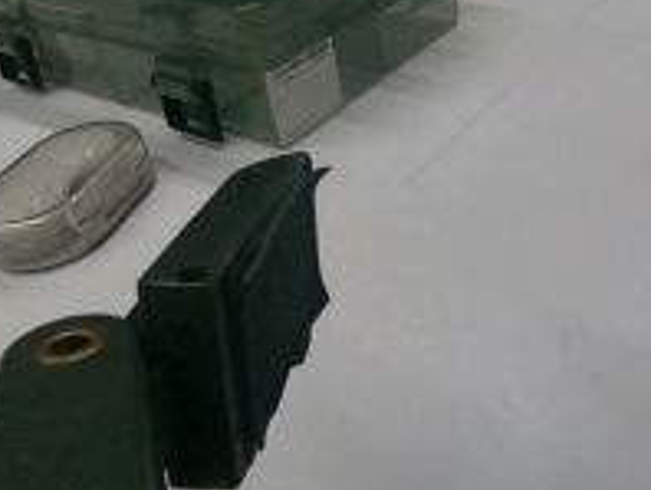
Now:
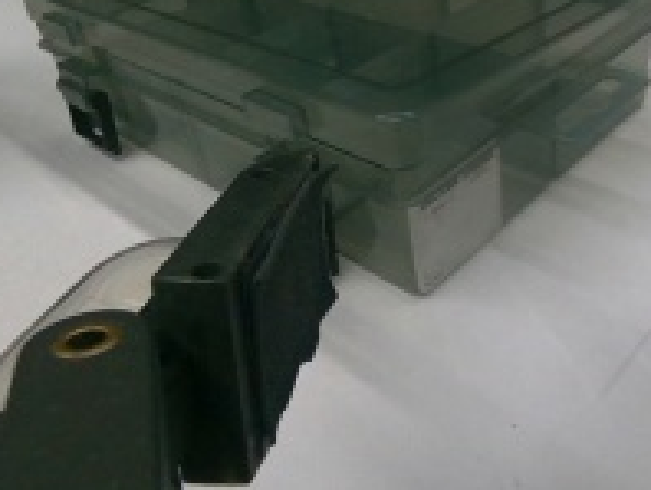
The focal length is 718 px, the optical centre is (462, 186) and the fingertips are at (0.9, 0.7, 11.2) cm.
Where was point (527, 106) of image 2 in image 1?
[354, 11]
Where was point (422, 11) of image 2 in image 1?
out of view
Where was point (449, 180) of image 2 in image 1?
[295, 60]
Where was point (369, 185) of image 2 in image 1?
[236, 62]
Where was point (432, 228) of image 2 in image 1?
[285, 94]
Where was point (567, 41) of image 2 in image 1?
out of view
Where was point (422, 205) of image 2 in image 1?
[274, 75]
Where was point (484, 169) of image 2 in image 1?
[323, 55]
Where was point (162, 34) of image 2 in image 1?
out of view
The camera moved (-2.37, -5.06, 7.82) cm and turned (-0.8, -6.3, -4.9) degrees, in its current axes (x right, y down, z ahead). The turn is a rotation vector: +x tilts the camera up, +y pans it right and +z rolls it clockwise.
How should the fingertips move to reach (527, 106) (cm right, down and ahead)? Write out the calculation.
Same point in image 1: (354, 11)
Lens distortion: small
Corrected for the turn = (354, 11) rotated by (0.8, 6.3, 4.9) degrees = (449, -3)
Shift in y = -3 - 106 = -109 px
Pixels from centre = -3 - 186 = -189 px
Depth = (focal length * move down - pixels from centre * move ahead) / shift = (718 * (-5.06) - (-189) * 7.82) / (-109) = (-3633.08 - (-1477.98)) / (-109) = -2155.1 / (-109) = 19.8 cm
Right of the camera = (x - centre x) * depth / focal length = (527 - 462) * 19.8 / 718 = 1.8 cm
Down from the camera = (y - centre y) * depth / focal length = (106 - 186) * 19.8 / 718 = -2.2 cm
Offset = (right, down, depth) - fingertips = (1.8, -2.2, 19.8) - (0.9, 0.7, 11.2) = (0.9, -2.9, 8.6) cm
Would closing now pinch that exact spot? no
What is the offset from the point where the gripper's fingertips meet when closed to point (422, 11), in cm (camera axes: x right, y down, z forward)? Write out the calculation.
Same point in image 1: out of view, so can't triangulate
Depth by eye: about 29.0 cm
Right of the camera = (x - centre x) * depth / focal length = (422 - 462) * 29.0 / 718 = -1.6 cm
Down from the camera = (y - centre y) * depth / focal length = (11 - 186) * 29.0 / 718 = -7.1 cm
Offset = (right, down, depth) - fingertips = (-1.6, -7.1, 29.0) - (0.9, 0.7, 11.2) = (-2.5, -7.8, 17.8) cm
Would closing now pinch that exact spot? no
